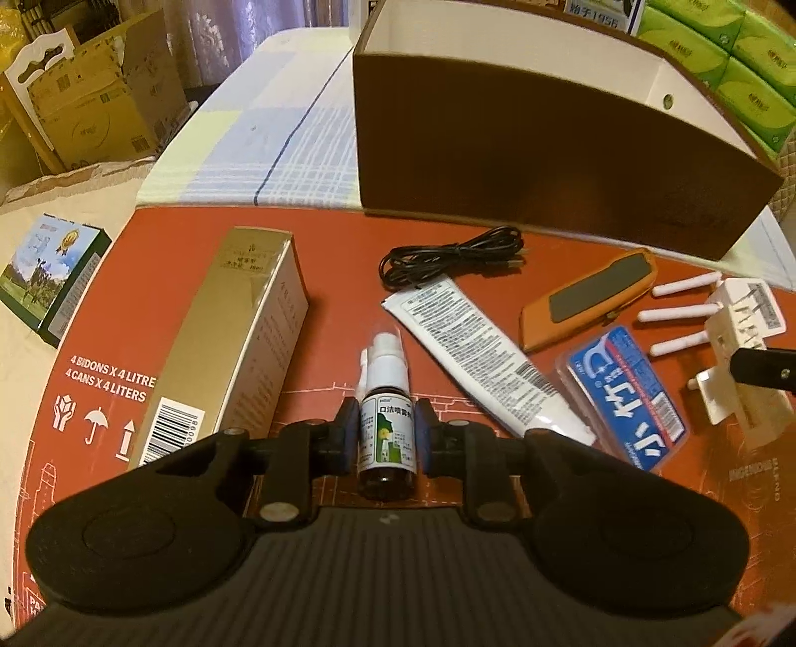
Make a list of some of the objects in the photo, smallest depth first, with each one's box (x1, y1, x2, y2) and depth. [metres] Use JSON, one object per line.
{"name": "blue plastic case", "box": [558, 326, 688, 471], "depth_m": 0.162}
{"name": "brown cardboard box", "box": [353, 0, 783, 260], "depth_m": 0.176}
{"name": "white tube", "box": [382, 277, 596, 445], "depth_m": 0.190}
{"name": "white tube", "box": [649, 330, 709, 357], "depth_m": 0.197}
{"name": "orange utility knife", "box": [520, 248, 657, 352], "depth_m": 0.202}
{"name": "white tube", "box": [637, 303, 722, 322], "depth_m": 0.205}
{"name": "black cable", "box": [379, 226, 524, 291], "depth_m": 0.220}
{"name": "white tube", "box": [651, 271, 722, 297], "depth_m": 0.224}

